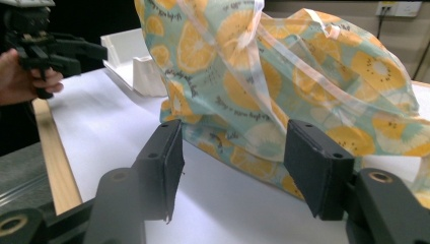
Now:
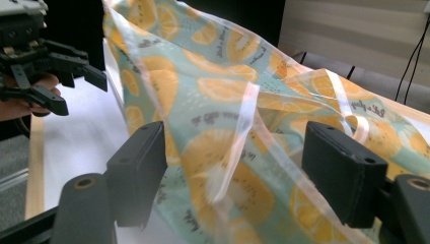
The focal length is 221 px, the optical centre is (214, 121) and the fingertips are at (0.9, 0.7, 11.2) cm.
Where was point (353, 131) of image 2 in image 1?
[328, 32]
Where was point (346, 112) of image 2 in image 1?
[324, 27]
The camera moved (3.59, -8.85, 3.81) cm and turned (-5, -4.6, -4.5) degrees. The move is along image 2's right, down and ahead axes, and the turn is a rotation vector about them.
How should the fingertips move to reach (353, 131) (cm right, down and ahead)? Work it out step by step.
Same point in image 1: (328, 32)
Lens distortion: small
With the camera's turn undone = (328, 32) rotated by (5, 4.6, 4.5) degrees = (365, 15)
Shift in y = 15 - 131 = -116 px
Pixels from centre = 15 - 121 = -106 px
Depth = (focal length * move down - pixels from centre * move ahead) / shift = (221 * (-8.85) - (-106) * 3.81) / (-116) = (-1955.85 - (-403.86)) / (-116) = -1551.99 / (-116) = 13.4 cm
Right of the camera = (x - centre x) * depth / focal length = (353 - 214) * 13.4 / 221 = 8.4 cm
Down from the camera = (y - centre y) * depth / focal length = (131 - 121) * 13.4 / 221 = 0.6 cm
From the fingertips = (right, down, depth) - fingertips = (8.4, 0.6, 13.4) - (0.9, 0.7, 11.2) = (7.5, -0.1, 2.2) cm
Would the fingertips close on that exact spot? no
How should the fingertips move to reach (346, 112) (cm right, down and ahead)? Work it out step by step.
Same point in image 1: (324, 27)
Lens distortion: small
With the camera's turn undone = (324, 27) rotated by (5, 4.6, 4.5) degrees = (361, 9)
Shift in y = 9 - 112 = -103 px
Pixels from centre = 9 - 121 = -112 px
Depth = (focal length * move down - pixels from centre * move ahead) / shift = (221 * (-8.85) - (-112) * 3.81) / (-103) = (-1955.85 - (-426.72)) / (-103) = -1529.13 / (-103) = 14.8 cm
Right of the camera = (x - centre x) * depth / focal length = (346 - 214) * 14.8 / 221 = 8.8 cm
Down from the camera = (y - centre y) * depth / focal length = (112 - 121) * 14.8 / 221 = -0.6 cm
From the fingertips = (right, down, depth) - fingertips = (8.8, -0.6, 14.8) - (0.9, 0.7, 11.2) = (7.9, -1.3, 3.6) cm
Would the fingertips close on that exact spot? no
